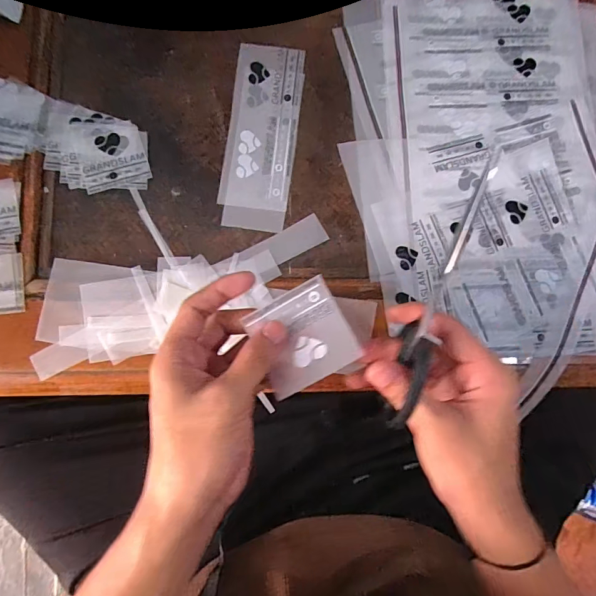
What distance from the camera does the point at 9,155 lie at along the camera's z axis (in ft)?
1.147

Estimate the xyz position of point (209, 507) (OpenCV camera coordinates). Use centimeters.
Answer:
(-5.1, 12.0, 22.8)

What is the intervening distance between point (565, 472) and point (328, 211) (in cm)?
35.4

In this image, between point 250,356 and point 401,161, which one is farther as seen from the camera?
point 401,161

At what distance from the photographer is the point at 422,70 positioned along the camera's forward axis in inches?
15.06

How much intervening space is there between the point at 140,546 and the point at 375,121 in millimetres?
378

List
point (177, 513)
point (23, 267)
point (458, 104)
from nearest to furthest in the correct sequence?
point (177, 513), point (23, 267), point (458, 104)

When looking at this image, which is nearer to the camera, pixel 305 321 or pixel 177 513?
pixel 177 513

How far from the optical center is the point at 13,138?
0.352 meters

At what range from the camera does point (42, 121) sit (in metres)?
0.357

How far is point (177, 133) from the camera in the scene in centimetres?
39.6

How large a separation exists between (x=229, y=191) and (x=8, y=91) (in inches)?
8.39

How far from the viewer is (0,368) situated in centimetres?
34.1

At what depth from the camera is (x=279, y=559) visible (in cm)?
31.7

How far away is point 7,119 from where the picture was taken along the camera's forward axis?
0.352 meters

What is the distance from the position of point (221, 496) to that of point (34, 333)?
231 millimetres

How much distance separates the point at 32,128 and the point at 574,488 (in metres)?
0.617

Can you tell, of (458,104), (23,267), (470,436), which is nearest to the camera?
(470,436)

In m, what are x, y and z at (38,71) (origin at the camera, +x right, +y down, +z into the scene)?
(-0.234, -0.205, 0.360)

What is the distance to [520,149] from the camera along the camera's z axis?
1.234ft

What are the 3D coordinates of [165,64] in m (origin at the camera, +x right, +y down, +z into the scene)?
(-0.133, -0.235, 0.401)

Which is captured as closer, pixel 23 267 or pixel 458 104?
pixel 23 267

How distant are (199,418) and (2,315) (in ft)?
0.757
